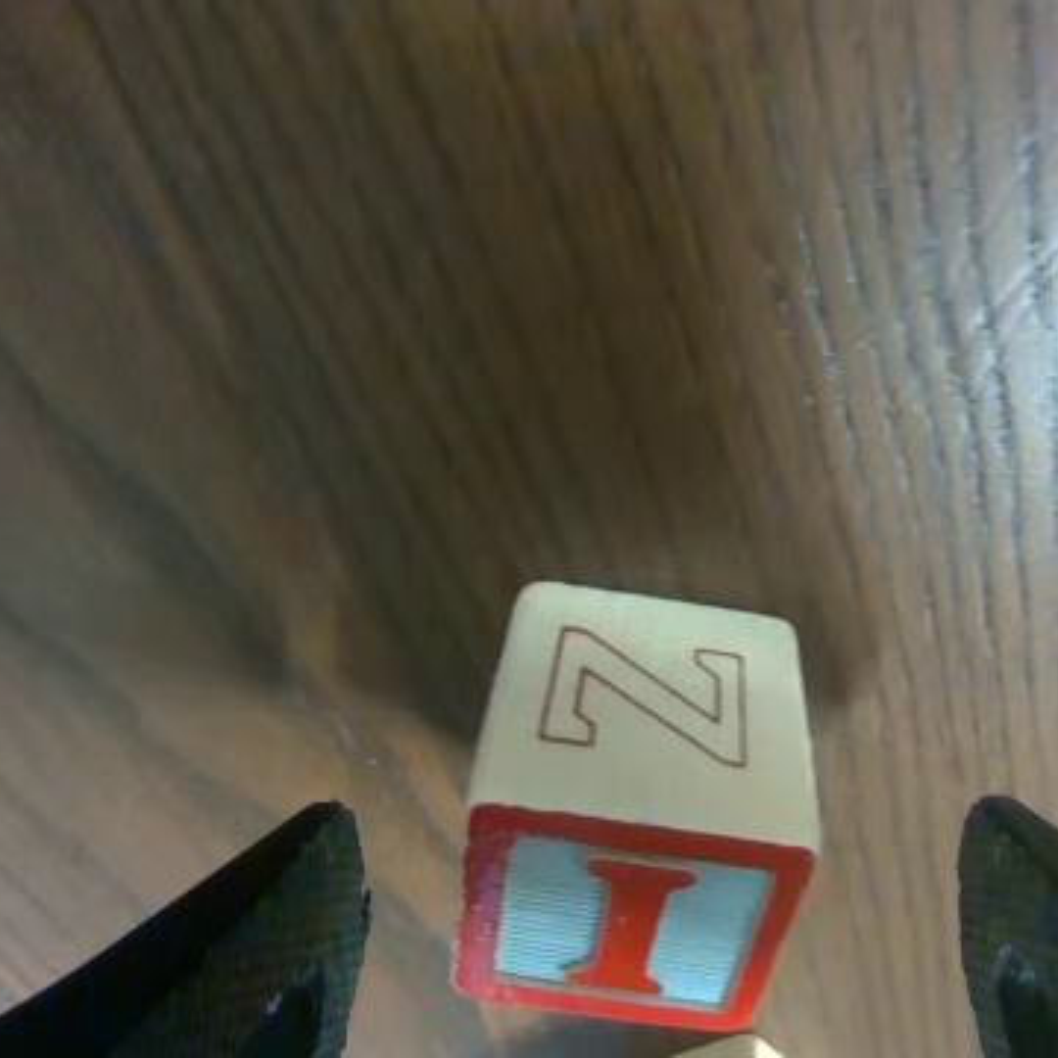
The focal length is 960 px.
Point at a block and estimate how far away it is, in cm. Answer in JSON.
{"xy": [642, 789], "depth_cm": 7.9}
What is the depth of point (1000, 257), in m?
0.08
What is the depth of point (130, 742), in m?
0.12
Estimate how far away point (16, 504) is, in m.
0.10
